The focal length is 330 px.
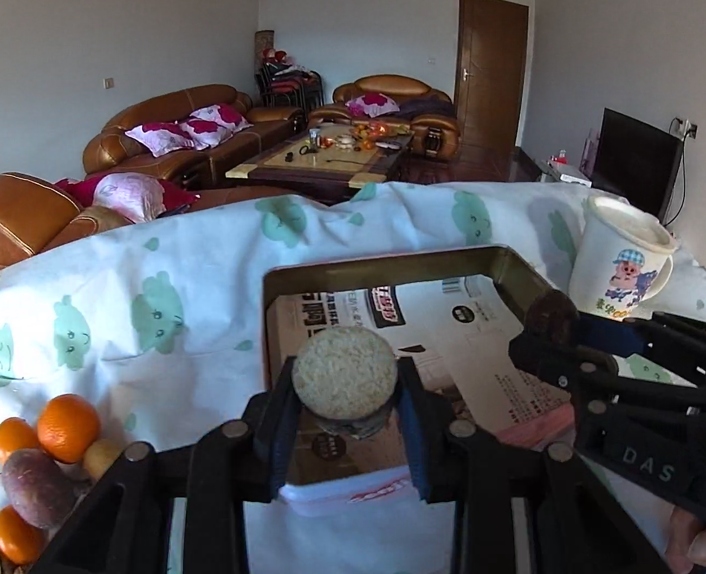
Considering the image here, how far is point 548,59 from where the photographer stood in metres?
2.58

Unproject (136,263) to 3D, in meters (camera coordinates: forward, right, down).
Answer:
(0.220, -0.169, -0.018)

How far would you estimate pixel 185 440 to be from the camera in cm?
15.9

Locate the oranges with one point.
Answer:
(67, 428)

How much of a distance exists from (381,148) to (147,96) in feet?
7.15

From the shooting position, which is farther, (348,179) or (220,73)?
(220,73)

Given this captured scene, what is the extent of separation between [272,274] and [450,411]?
0.537 feet

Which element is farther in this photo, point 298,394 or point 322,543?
point 322,543

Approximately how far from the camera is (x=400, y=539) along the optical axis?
4.98 inches

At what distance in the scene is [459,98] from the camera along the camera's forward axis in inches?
141.06

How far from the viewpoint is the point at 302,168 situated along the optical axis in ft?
4.97

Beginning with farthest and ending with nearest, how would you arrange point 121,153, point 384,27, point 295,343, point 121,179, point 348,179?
point 384,27, point 121,153, point 348,179, point 121,179, point 295,343

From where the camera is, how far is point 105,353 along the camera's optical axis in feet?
0.66

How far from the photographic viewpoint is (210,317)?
232 mm

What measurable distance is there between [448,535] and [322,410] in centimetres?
11.0

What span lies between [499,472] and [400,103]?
382.9 centimetres

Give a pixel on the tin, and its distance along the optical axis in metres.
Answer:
(386, 258), 0.237 metres

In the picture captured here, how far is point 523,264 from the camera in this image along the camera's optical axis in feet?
0.78

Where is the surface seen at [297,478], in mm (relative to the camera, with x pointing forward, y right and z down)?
(151, -28, 100)
